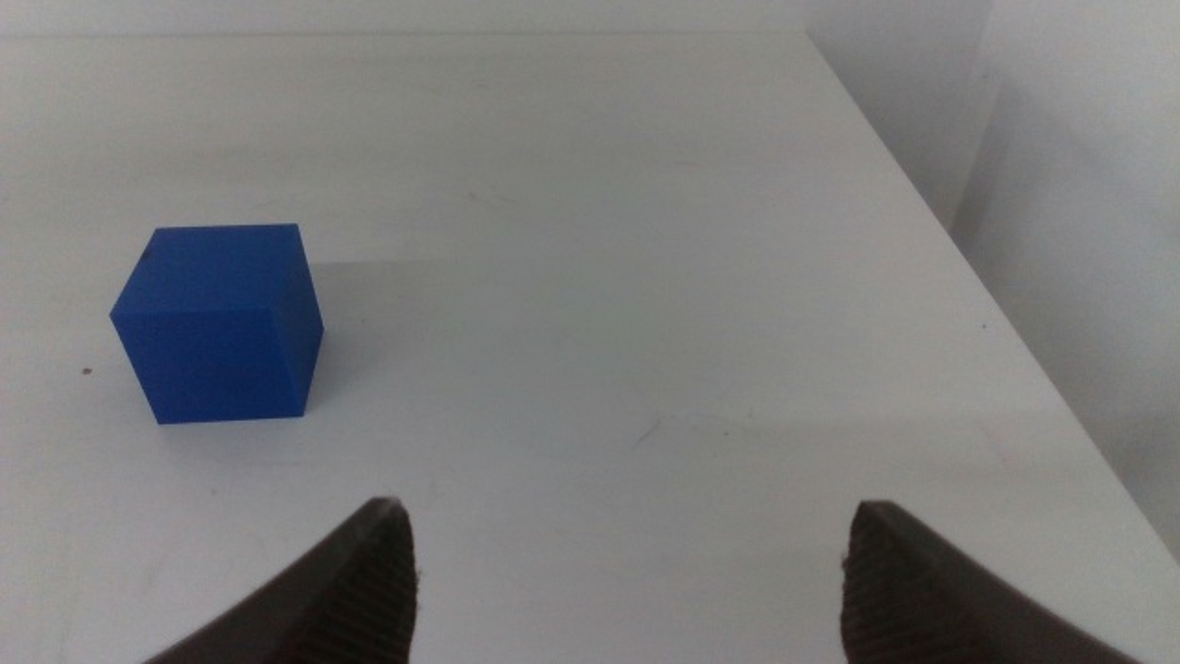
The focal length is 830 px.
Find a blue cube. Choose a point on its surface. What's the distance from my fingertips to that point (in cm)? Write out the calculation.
Where the fingertips would meet: at (636, 552), depth ≈ 11.9 cm
Blue cube: at (214, 314), depth ≈ 27.2 cm
Ahead = object depth − fingertip depth = 27.2 − 11.9 = 15.3 cm
Right of the fingertips ≈ -12.9 cm
Down from the fingertips ≈ -3.7 cm
Distance = √(ahead² + right² + down²) = √(15.3² + (-12.9)² + (-3.7)²) = 20.4 cm
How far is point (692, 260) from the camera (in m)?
0.387
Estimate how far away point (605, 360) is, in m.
0.332
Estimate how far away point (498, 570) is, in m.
0.257
